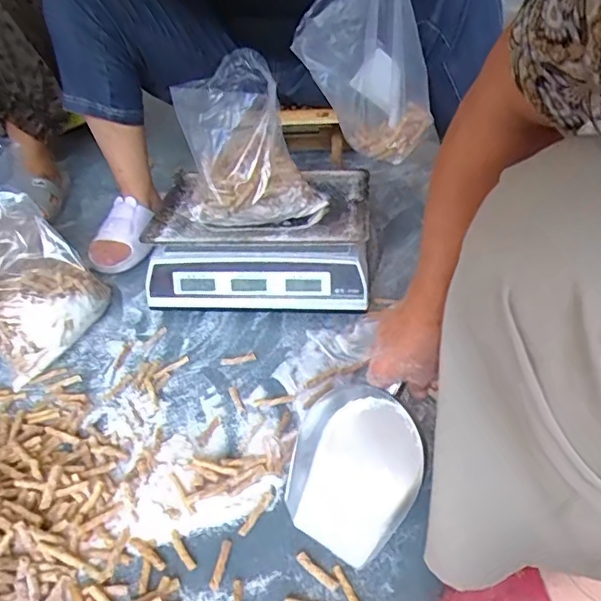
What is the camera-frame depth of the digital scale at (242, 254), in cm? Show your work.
Edges: (142, 237), (369, 237)
True size across the view: about 37.1 cm
Size in pixels = 369 - 142 = 227 px
Focal length: about 540 px
Distance = focal length * true size / size in pixels = 540 * 37.1 / 227 = 88.3 cm
